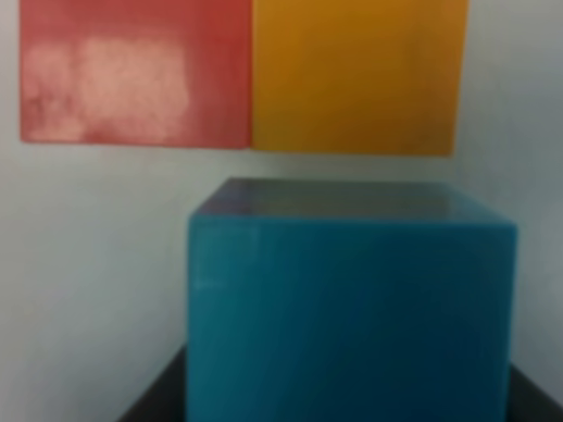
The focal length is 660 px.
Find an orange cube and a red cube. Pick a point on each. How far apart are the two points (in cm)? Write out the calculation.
Orange cube: at (362, 47), depth ≈ 12.5 cm
Red cube: at (136, 45), depth ≈ 12.4 cm
Difference across the image ≈ 4.2 cm
Depth difference = 12.5 - 12.4 = 0.1 cm
Straight-line distance = sqrt(difference across the image^2 + depth difference^2) = sqrt(4.2^2 + 0.1^2) = 4.2 cm
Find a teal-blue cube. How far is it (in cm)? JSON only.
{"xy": [351, 334], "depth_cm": 9.4}
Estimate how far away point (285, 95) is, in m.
0.13
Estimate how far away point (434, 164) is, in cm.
17.1
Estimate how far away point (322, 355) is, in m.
0.09
